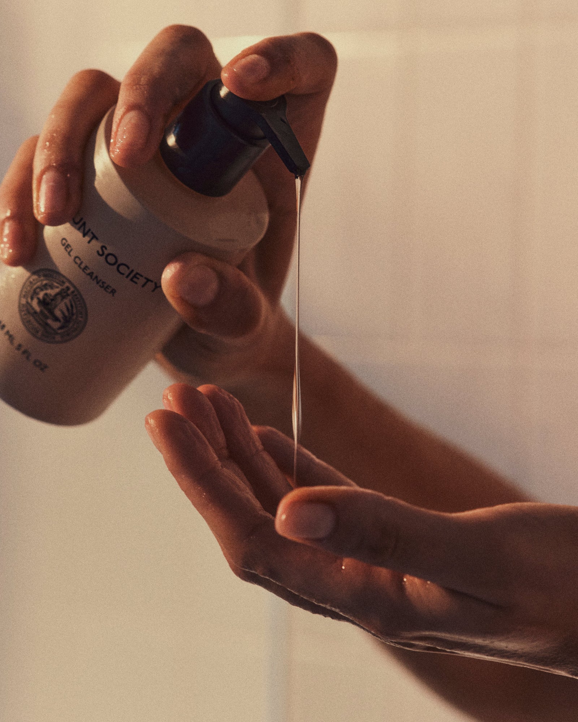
Q1. How wide is the pump nozzle from the gripper's point of view?
A1. About 28 mm.

Q2. What is the length of the bottle shoulder at its widest or tallest, whichever is longer?
A2. About 49 mm.

Q3. Compute the norm of the vector from the bottle shoulder at pixel [180, 201] to the pump nozzle at pixel [227, 139].
A3. About 21 mm.

